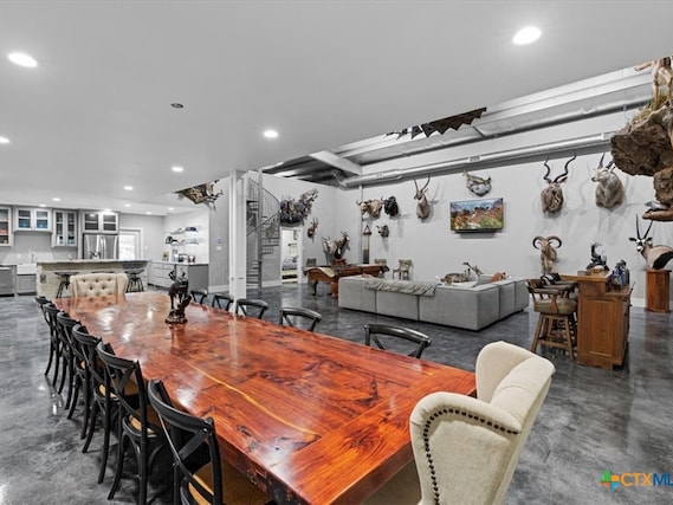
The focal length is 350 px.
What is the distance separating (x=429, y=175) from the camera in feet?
34.2

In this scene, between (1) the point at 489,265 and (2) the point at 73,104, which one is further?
(1) the point at 489,265

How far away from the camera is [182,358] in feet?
6.09

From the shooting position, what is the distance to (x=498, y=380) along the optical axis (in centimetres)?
126

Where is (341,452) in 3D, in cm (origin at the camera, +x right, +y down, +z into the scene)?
(1, 58, 101)

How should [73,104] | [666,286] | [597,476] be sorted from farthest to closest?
1. [666,286]
2. [73,104]
3. [597,476]

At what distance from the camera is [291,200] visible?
1125 cm

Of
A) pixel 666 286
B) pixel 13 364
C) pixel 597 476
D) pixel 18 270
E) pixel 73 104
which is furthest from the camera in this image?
pixel 18 270

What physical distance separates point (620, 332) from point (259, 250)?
844 cm

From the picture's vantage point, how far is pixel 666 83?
3.26m

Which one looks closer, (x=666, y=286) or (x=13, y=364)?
(x=13, y=364)

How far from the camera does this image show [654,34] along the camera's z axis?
2058mm

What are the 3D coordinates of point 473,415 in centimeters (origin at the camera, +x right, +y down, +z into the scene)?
(30, 36, 79)

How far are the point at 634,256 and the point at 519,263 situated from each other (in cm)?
212

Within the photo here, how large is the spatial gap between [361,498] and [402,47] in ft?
7.51

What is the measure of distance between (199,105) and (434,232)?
844 cm

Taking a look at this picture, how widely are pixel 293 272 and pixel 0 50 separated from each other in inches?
414

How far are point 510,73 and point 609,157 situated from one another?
6924mm

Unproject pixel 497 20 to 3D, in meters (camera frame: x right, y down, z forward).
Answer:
(0.86, -1.24, 1.90)

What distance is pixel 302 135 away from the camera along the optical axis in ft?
12.7

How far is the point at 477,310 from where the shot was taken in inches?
208

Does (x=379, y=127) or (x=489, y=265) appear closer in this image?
(x=379, y=127)

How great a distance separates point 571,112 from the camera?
7824 millimetres
